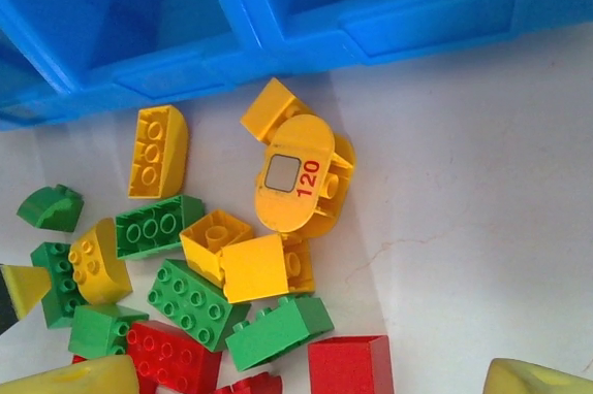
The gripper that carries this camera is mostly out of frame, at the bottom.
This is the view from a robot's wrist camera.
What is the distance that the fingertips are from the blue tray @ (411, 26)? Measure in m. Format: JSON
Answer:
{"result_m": 0.158}
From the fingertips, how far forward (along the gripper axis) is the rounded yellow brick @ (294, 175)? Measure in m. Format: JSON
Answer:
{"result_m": 0.132}
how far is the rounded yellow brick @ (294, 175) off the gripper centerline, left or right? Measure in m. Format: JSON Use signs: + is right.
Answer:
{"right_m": -0.008}
